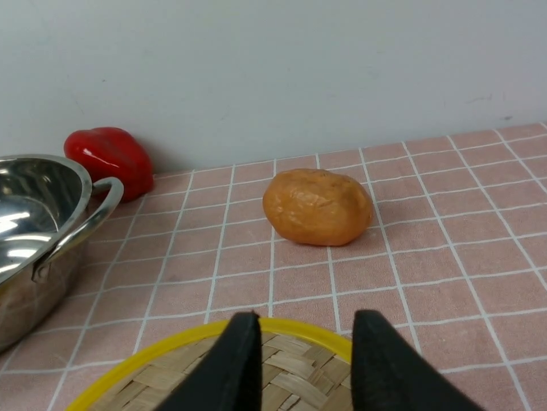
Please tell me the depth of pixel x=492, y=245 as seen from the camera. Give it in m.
~0.358 metres

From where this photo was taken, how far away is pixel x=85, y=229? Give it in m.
~0.324 metres

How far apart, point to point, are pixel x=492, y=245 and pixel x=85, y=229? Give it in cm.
~27.2 centimetres

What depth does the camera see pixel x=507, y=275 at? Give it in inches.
~13.0 inches

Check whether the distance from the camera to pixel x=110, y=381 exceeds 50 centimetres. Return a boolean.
false

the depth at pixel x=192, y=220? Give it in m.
~0.442 metres

